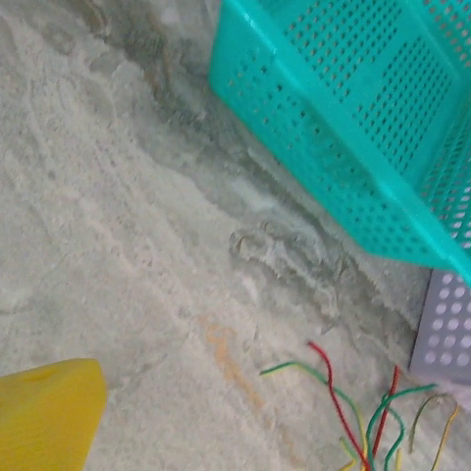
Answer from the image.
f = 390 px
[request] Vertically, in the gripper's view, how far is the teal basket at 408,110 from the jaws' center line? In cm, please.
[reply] Up 1.9 centimetres.
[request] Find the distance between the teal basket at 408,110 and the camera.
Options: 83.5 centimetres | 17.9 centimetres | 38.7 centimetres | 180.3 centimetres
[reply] 38.7 centimetres
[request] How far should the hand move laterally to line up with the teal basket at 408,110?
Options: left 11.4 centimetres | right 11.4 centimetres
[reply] right 11.4 centimetres
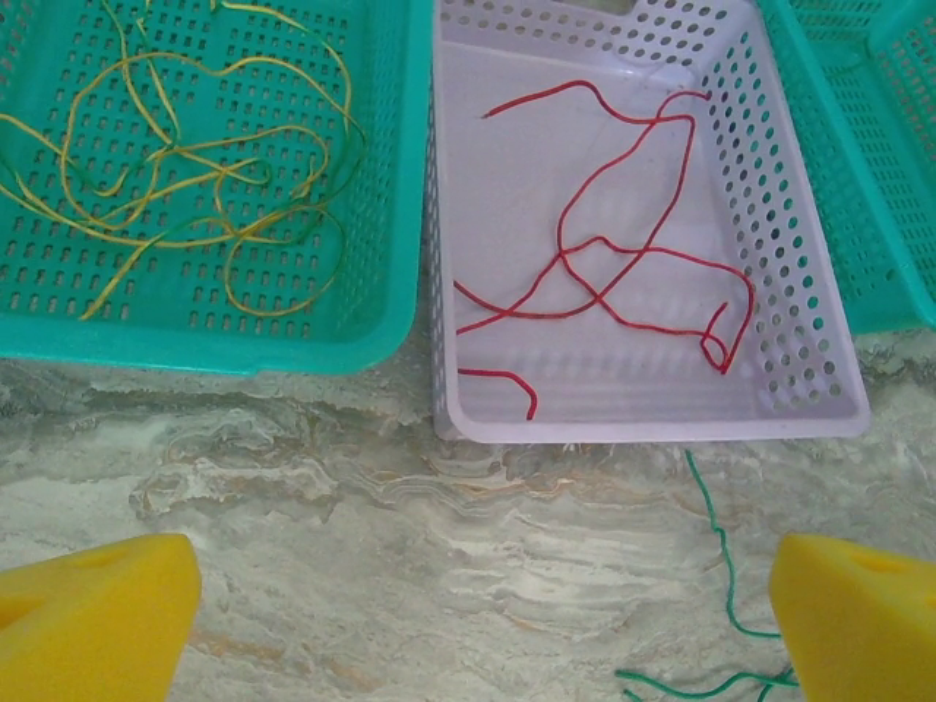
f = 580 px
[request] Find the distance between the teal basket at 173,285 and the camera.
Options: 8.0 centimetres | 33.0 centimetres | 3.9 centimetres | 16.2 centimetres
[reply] 33.0 centimetres
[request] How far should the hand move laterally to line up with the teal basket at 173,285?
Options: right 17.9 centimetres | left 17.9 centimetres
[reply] left 17.9 centimetres
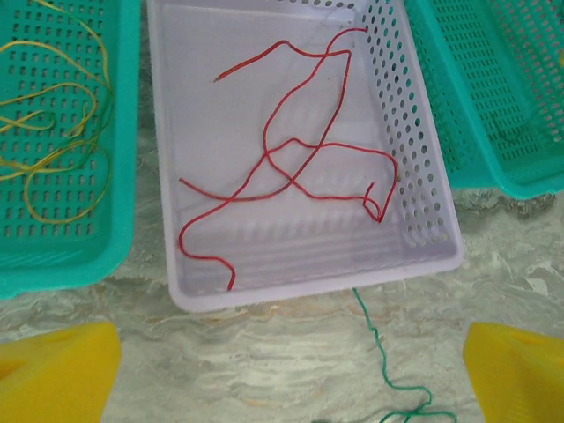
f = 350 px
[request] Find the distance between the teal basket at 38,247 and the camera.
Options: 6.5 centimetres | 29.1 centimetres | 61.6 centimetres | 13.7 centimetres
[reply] 29.1 centimetres
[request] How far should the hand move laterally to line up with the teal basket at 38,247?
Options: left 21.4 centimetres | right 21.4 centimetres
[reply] left 21.4 centimetres
